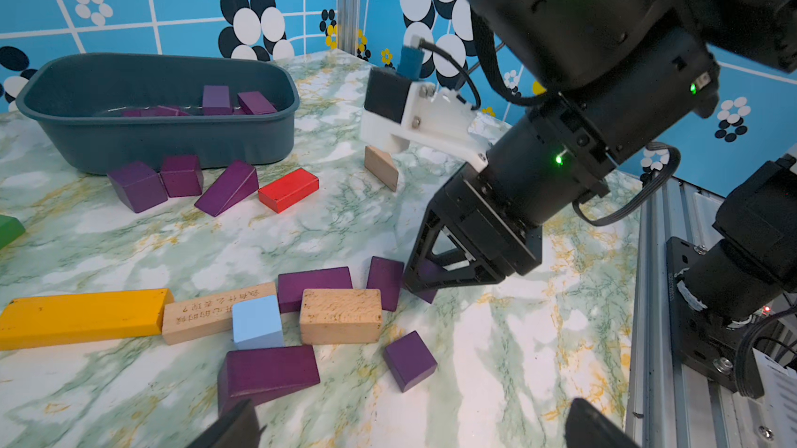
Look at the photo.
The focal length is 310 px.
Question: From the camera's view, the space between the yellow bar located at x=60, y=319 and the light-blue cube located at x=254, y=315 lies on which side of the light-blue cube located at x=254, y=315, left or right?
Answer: Left.

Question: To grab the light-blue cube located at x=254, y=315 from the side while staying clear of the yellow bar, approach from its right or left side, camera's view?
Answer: Right.

